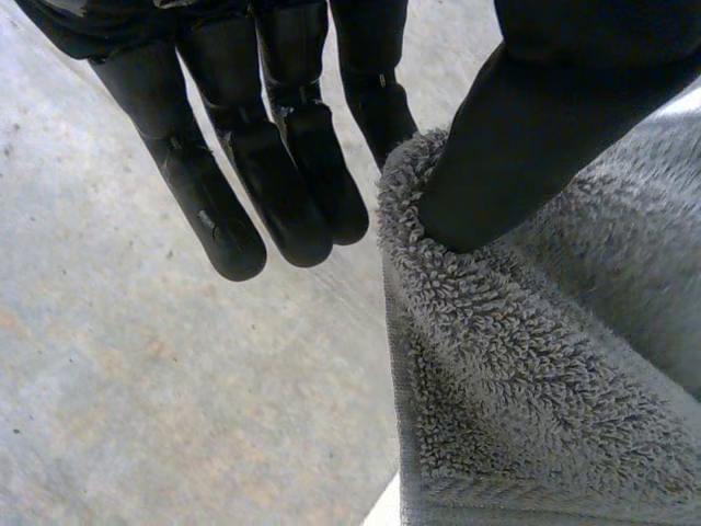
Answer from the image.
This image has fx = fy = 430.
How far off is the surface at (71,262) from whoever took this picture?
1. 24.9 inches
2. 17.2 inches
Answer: 1
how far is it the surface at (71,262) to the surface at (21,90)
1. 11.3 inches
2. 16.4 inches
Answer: 1
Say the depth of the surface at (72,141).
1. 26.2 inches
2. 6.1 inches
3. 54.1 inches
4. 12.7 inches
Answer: 1
